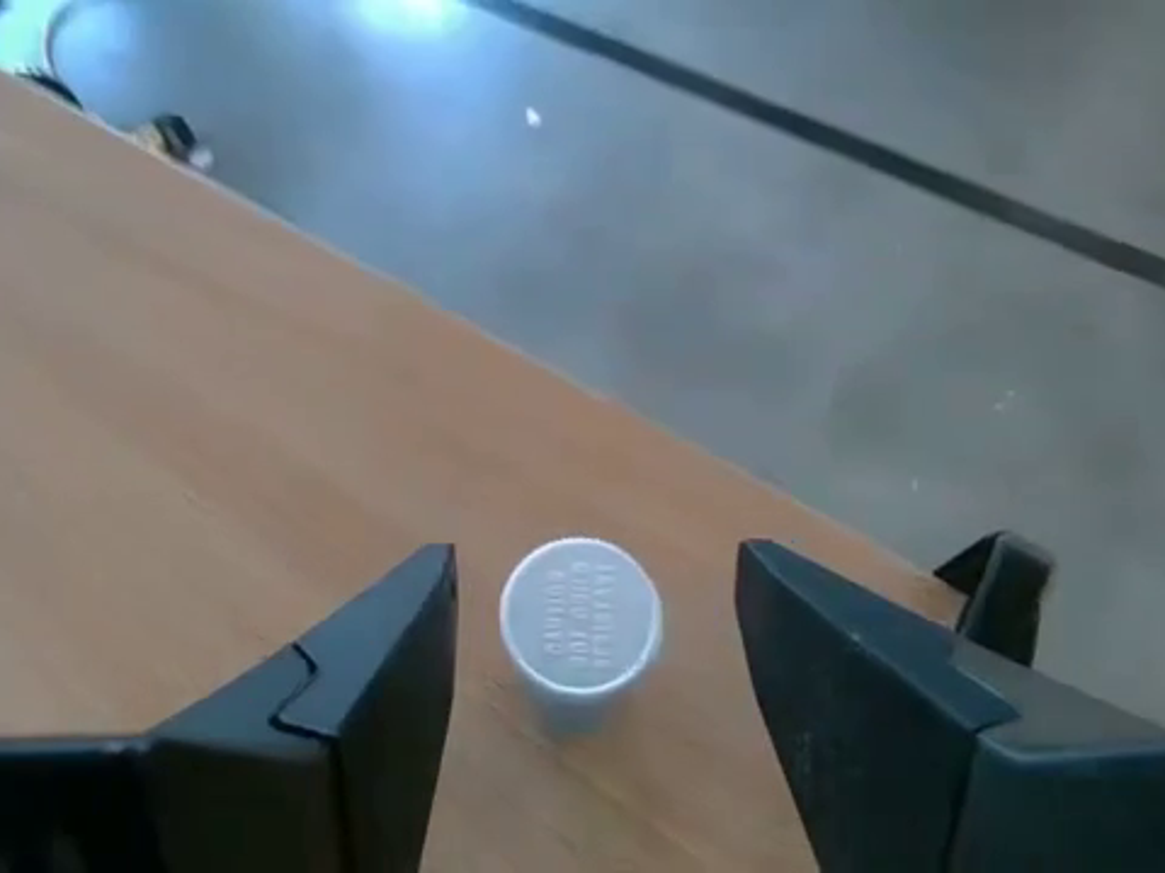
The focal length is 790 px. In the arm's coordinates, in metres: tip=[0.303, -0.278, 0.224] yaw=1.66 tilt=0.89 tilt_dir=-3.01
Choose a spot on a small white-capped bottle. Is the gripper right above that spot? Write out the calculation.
Small white-capped bottle: at (581, 617)
Spot straight below the gripper: (604, 622)
Offset right in the picture: about -0.004 m
Offset up in the picture: about 0.000 m
Picture right, in the arm's axes = (cos(yaw), sin(yaw)) = (cos(1.66), sin(1.66)) = (-0.089, 0.996)
Picture up, in the arm's axes = (-sin(yaw), cos(yaw)) = (-0.996, -0.089)
Move = offset right * picture right + offset up * picture up = -0.004 * (-0.089, 0.996) + 0.000 * (-0.996, -0.089) = (0.000, -0.004) m
New position = tip + move = (0.303, -0.278) + (0.000, -0.004) = (0.303, -0.282) m
Length of the move = sqrt(0.000^2 + (-0.004)^2) = 0.004 m
Lined up (within 0.02 m)? 0.004 < 0.02, so yes
